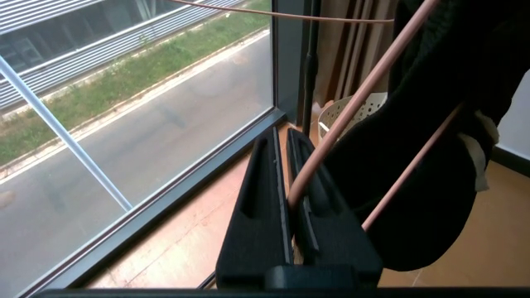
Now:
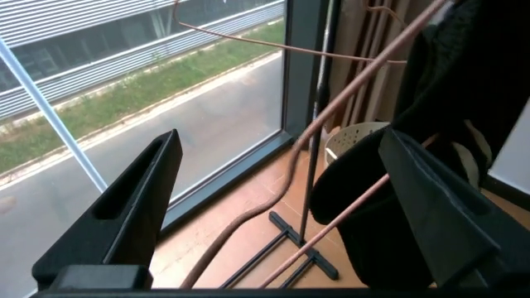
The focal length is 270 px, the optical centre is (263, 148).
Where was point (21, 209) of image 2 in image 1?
[21, 202]
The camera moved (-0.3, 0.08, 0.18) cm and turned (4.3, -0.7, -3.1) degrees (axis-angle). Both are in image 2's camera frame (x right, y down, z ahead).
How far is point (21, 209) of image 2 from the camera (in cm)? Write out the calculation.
Match in image 1: (21, 202)
Lens distortion: small
Without the rotation = (21, 202) rotated by (-4.3, 0.7, 3.1) degrees = (20, 209)
Shift in x = 20 - 21 = -1 px, too small to triangulate
Estimated depth ≈ 75.4 cm
